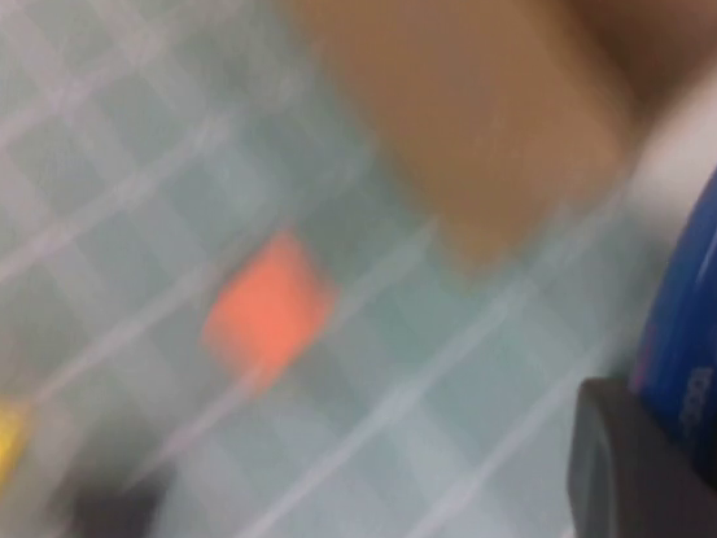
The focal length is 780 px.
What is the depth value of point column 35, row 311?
314 millimeters, roughly.
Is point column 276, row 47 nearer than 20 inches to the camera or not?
yes
